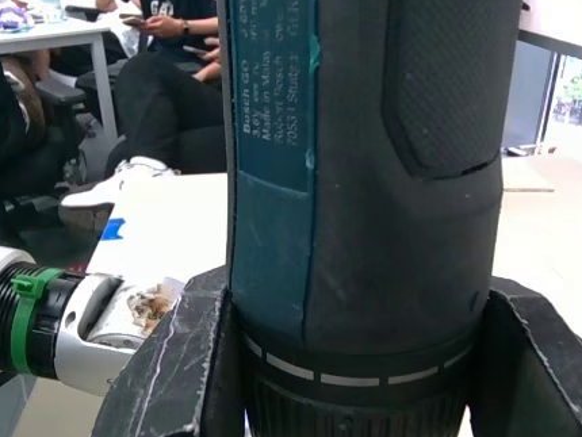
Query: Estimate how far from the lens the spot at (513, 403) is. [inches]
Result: Around 2.7 in.
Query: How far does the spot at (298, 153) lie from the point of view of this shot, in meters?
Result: About 0.062 m from the camera.
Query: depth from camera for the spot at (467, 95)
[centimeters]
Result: About 6.0 cm.
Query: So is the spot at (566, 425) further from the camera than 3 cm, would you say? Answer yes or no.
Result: Yes.
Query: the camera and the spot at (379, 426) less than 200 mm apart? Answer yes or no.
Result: Yes.
